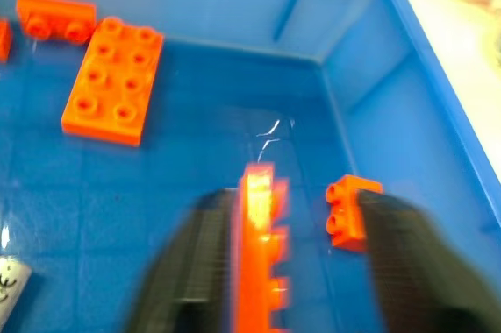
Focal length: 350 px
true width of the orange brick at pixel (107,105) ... 3 cm
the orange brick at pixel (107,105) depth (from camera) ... 16 cm
